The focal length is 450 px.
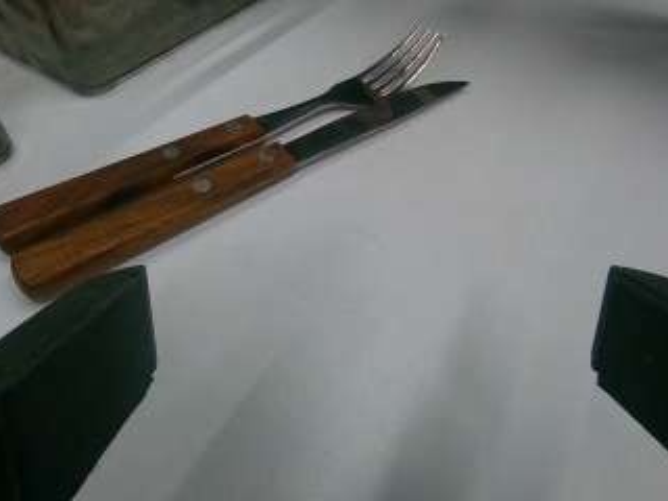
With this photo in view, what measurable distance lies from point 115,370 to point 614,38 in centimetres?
33.1

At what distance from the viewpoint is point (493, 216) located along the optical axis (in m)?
0.175

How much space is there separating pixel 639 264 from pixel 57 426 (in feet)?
0.607

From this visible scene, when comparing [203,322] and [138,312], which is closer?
[138,312]

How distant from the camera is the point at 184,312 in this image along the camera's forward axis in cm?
13.7

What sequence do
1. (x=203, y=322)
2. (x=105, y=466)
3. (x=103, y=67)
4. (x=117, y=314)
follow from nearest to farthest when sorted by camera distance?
(x=117, y=314)
(x=105, y=466)
(x=203, y=322)
(x=103, y=67)

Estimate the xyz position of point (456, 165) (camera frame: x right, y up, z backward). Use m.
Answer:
(0.051, 0.036, -0.191)

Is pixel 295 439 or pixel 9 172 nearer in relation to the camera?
pixel 295 439

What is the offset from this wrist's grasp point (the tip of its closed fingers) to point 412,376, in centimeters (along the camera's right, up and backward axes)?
(1.4, -2.9, -1.8)

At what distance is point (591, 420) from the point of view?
0.421 feet

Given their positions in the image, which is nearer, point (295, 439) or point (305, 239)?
point (295, 439)

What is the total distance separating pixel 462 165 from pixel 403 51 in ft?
0.298

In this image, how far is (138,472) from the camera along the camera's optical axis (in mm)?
109

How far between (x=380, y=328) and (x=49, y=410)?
96 millimetres

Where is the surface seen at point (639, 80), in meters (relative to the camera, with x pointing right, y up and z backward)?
(0.170, 0.095, -0.251)

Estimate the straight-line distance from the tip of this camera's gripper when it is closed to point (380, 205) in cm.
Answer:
6.4

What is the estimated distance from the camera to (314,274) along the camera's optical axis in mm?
150

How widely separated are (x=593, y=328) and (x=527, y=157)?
84mm

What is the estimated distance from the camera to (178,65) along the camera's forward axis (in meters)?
0.217

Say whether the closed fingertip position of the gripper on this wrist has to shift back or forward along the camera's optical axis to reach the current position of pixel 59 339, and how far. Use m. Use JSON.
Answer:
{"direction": "back", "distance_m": 0.049}

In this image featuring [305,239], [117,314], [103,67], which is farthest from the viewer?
[103,67]

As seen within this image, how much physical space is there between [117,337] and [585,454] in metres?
0.122

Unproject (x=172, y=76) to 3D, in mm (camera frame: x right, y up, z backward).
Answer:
(-76, 82, -211)

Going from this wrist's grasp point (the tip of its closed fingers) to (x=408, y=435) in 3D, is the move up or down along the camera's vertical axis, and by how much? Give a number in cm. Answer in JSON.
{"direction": "down", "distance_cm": 4.2}

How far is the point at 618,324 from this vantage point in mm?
73

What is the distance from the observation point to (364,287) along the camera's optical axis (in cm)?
14.9

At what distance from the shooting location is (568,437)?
12.5 cm
